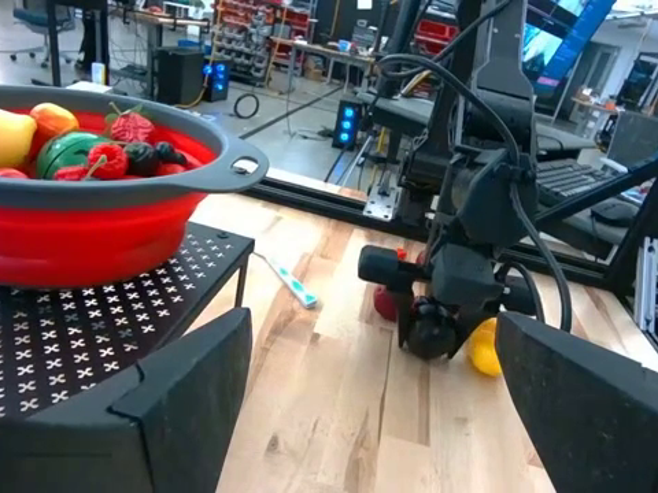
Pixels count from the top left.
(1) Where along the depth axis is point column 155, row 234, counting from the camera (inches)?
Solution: 9.7
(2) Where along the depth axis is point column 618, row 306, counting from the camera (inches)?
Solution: 24.2
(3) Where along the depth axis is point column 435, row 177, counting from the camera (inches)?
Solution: 25.0
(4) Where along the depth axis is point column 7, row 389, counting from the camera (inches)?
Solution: 7.3
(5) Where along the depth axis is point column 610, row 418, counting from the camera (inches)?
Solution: 2.7
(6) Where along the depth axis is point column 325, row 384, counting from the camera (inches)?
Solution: 13.8
